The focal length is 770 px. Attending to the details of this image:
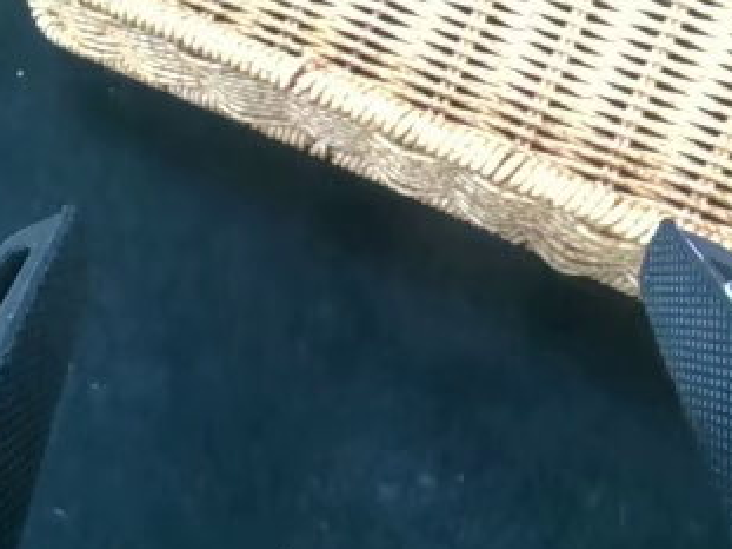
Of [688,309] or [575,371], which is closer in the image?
[688,309]

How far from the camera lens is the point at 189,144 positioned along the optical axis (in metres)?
0.260

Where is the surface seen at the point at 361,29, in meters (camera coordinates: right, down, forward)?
(-0.002, -0.082, 0.257)

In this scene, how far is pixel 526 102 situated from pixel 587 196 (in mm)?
78

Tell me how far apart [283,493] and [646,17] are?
0.189 metres

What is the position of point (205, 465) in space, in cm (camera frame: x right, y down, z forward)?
(-5.1, 6.1, 24.1)

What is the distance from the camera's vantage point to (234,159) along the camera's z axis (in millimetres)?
258

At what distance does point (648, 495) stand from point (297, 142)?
0.152m

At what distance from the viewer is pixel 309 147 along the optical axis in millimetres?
252

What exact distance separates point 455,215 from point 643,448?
8.9cm

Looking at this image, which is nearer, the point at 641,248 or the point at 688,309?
the point at 688,309

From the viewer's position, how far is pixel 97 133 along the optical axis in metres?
0.264

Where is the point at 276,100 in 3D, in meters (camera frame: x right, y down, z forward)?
(-0.026, -0.050, 0.221)

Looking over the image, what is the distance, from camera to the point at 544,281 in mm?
241

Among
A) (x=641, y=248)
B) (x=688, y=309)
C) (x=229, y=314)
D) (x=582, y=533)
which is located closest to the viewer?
(x=688, y=309)

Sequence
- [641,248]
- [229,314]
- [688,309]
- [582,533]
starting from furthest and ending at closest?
[229,314], [582,533], [641,248], [688,309]

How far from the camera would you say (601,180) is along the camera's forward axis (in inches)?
9.52

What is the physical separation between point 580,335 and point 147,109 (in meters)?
0.163

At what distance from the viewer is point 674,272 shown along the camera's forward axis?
0.119 m

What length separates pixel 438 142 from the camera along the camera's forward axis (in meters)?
0.183

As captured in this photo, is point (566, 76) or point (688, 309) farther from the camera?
point (566, 76)

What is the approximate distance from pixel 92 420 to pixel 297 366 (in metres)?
0.071

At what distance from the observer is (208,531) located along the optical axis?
0.237 m
